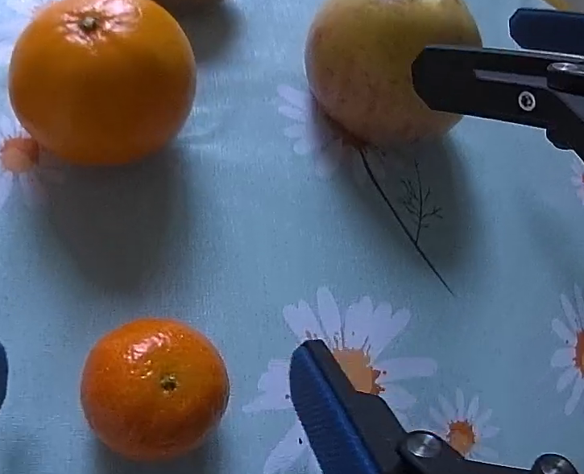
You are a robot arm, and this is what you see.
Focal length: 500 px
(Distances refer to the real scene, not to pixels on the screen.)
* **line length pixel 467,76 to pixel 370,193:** 7.1 centimeters.
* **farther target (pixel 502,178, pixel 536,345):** Pixel 502,178.
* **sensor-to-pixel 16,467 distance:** 11.1 centimeters.
